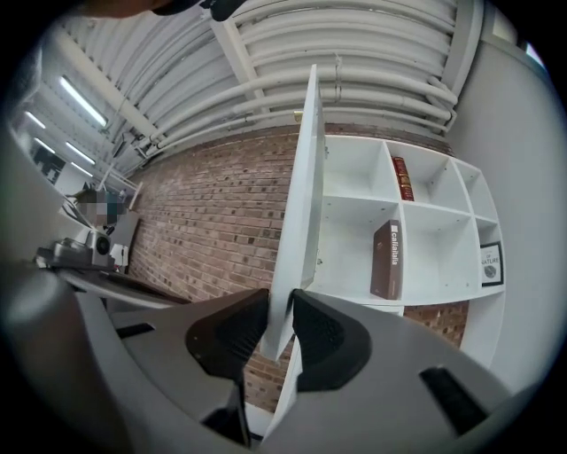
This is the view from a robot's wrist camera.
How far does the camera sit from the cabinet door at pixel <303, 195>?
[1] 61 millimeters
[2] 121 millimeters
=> [2]
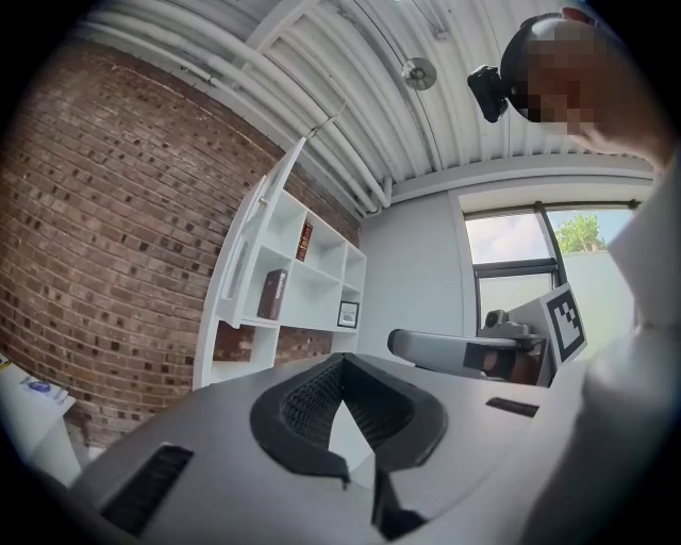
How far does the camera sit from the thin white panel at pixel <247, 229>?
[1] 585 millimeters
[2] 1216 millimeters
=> [1]
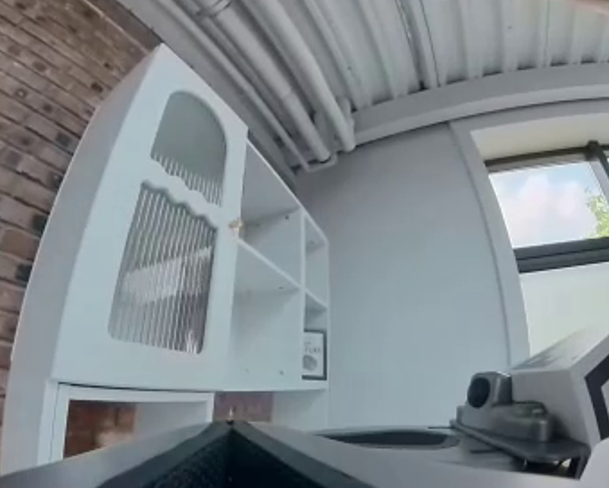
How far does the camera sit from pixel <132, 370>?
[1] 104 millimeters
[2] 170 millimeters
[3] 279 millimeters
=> [3]
